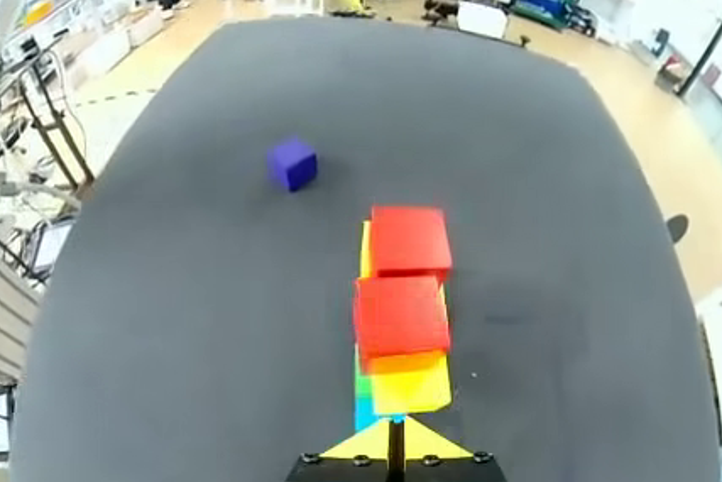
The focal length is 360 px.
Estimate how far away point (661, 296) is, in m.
0.308
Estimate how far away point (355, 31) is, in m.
0.455
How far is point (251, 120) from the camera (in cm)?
32.4
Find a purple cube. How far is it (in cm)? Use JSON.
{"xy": [291, 161], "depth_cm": 26.5}
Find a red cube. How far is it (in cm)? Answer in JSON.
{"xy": [408, 237], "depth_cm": 13.9}
